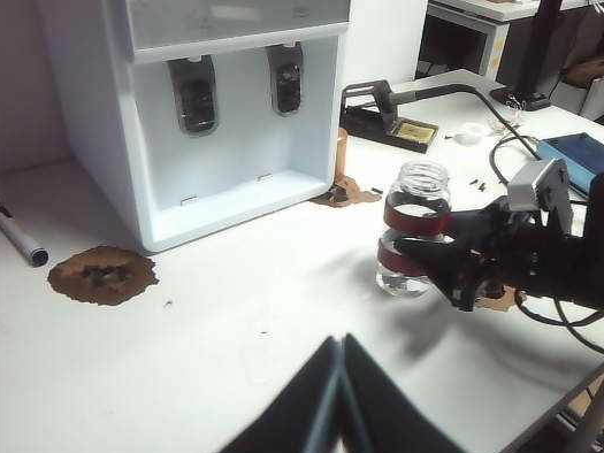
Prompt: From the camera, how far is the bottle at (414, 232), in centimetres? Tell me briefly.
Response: The camera is separated from the bottle at (414, 232) by 46.4 cm.

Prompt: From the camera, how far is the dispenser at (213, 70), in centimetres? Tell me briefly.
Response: The camera is separated from the dispenser at (213, 70) by 53.0 cm.

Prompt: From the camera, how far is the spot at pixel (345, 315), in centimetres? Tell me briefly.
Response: The camera is separated from the spot at pixel (345, 315) by 52.4 cm.

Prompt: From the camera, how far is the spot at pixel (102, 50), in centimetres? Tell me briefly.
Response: The camera is separated from the spot at pixel (102, 50) by 48.9 cm.

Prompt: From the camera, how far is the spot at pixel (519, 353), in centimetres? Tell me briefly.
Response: The camera is separated from the spot at pixel (519, 353) by 48.7 cm.

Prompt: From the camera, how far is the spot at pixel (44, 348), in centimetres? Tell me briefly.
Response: The camera is separated from the spot at pixel (44, 348) by 49.6 cm.

